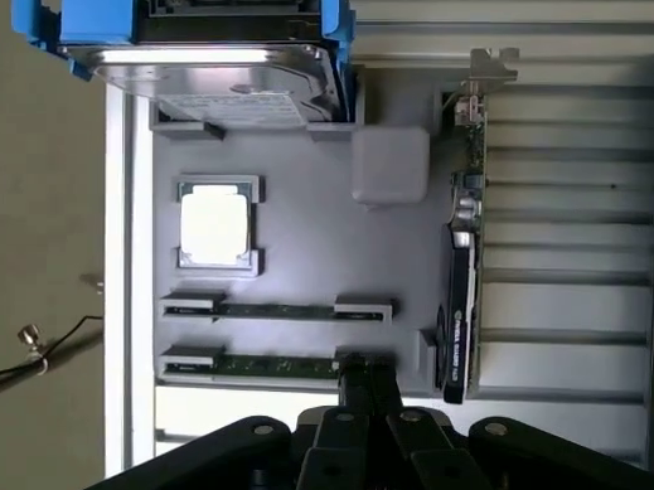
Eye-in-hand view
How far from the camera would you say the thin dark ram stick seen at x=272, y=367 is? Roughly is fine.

32 cm, roughly.

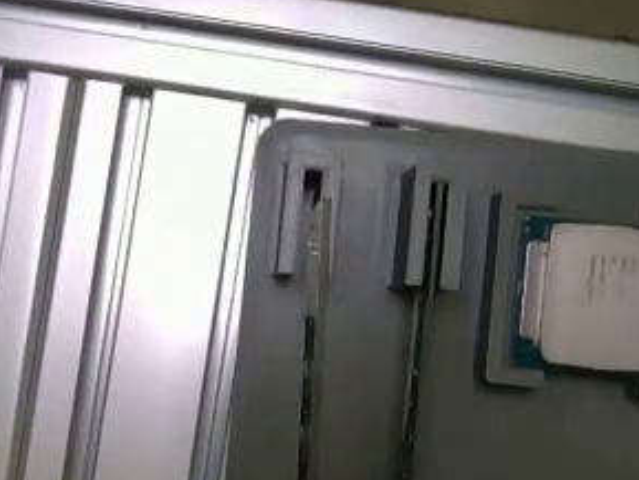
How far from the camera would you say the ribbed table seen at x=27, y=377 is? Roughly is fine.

27 cm, roughly.

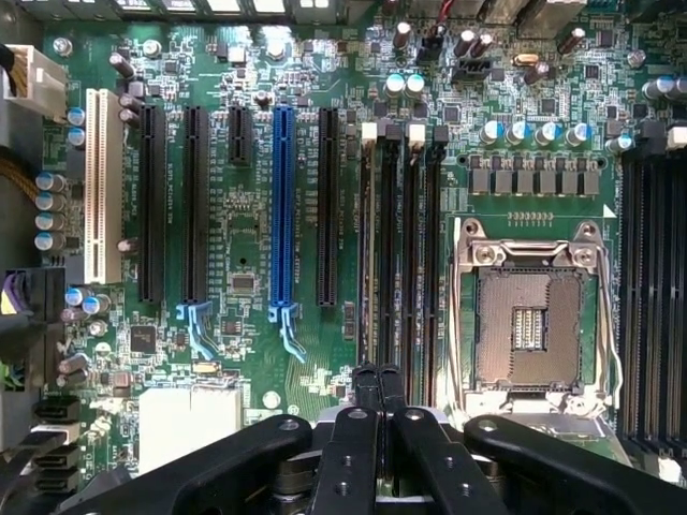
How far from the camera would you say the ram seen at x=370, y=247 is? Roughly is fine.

20 cm, roughly.

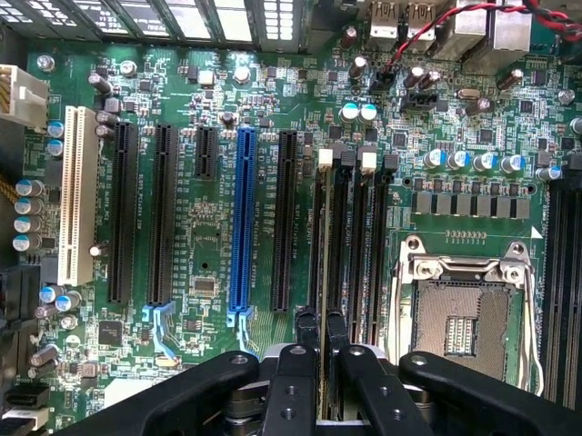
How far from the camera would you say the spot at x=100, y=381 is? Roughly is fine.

18 cm, roughly.

